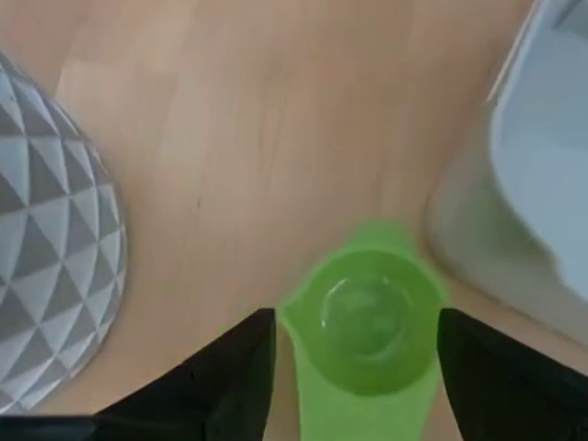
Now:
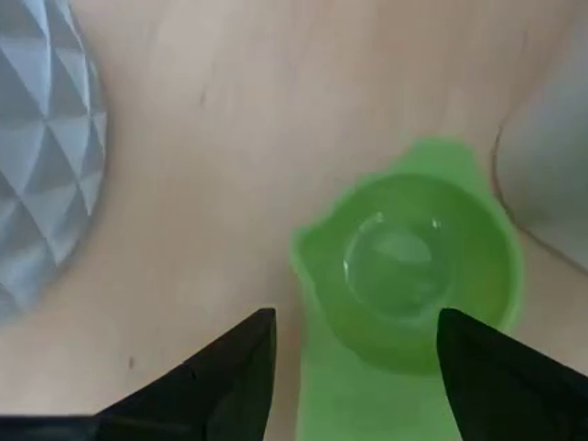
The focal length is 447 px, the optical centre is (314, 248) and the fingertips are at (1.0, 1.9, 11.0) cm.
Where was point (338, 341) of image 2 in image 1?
[325, 380]
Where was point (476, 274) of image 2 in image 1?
[419, 317]
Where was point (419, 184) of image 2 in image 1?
[369, 255]
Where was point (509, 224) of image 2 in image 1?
[441, 276]
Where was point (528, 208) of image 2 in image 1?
[452, 263]
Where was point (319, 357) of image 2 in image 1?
[313, 395]
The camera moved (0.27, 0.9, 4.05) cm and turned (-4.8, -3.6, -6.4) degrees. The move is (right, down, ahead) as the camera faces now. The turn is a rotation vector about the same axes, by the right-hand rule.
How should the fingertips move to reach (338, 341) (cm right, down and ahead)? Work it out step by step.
Match in image 1: (325, 380)
Lens distortion: small
Corrected for the turn = (325, 380) rotated by (4.8, 3.6, 6.4) degrees = (340, 342)
Shift in x = 340 - 338 = 2 px, too small to triangulate
Estimated depth ≈ 12.7 cm
Right of the camera = (x - centre x) × depth / focal length = (338 - 314) × 12.7 / 447 = 0.7 cm
Down from the camera = (y - centre y) × depth / focal length = (341 - 248) × 12.7 / 447 = 2.6 cm
From the fingertips = (right, down, depth) - fingertips = (0.7, 2.6, 12.7) - (1.0, 1.9, 11.0) = (-0.3, 0.7, 1.7) cm
Between the fingers? maybe
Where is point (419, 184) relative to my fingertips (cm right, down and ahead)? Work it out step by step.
Match in image 1: (369, 255)
Lens distortion: small
Corrected for the turn = (369, 255) rotated by (4.8, 3.6, 6.4) degrees = (399, 225)
Shift in y = 225 - 184 = 41 px
Pixels from centre = 225 - 248 = -23 px
Depth = (focal length × move down - pixels from centre × move ahead) / shift = (447 × 0.9 - (-23) × 4.05) / 41 = (402.3 - (-93.15)) / 41 = 495.45 / 41 = 12.1 cm
Right of the camera = (x - centre x) × depth / focal length = (419 - 314) × 12.1 / 447 = 2.8 cm
Down from the camera = (y - centre y) × depth / focal length = (184 - 248) × 12.1 / 447 = -1.7 cm
From the fingertips = (right, down, depth) - fingertips = (2.8, -1.7, 12.1) - (1.0, 1.9, 11.0) = (1.8, -3.6, 1.1) cm
Between the fingers? no
